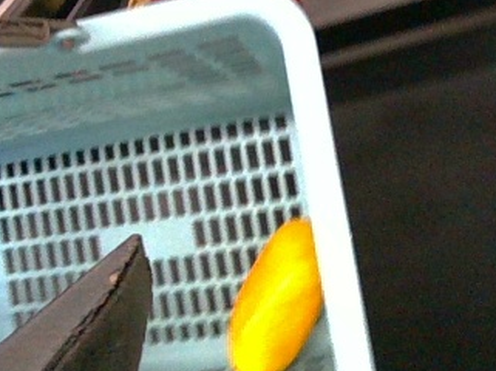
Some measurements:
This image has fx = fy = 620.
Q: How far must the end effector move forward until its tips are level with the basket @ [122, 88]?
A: 28.1 cm
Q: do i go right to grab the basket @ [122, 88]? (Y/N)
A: N
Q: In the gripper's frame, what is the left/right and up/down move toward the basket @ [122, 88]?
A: left: 13.2 cm / down: 11.9 cm
